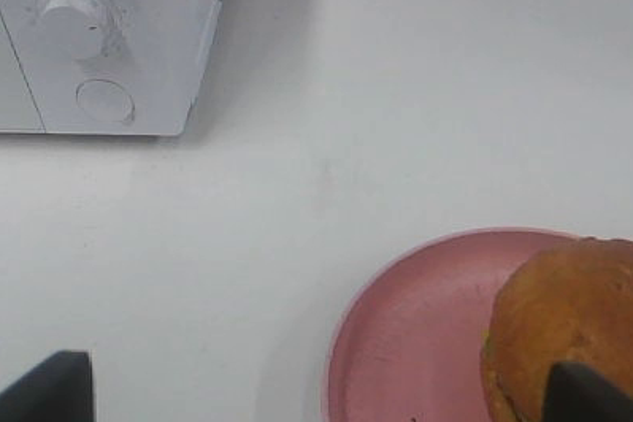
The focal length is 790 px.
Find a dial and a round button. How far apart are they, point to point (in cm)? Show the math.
Dial: at (76, 21), depth: about 44.0 cm
Round button: at (105, 99), depth: about 50.0 cm
Difference in the image plane: about 3.5 cm
Depth difference = 50.0 - 44.0 = 6.0 cm
Distance = sqrt(difference in the image plane^2 + depth difference^2) = sqrt(3.5^2 + 6.0^2) = 6.9 cm
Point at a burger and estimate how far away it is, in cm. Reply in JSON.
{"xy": [619, 306], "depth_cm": 31.4}
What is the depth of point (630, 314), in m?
0.311
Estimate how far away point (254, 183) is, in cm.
50.9
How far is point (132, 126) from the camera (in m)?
0.517
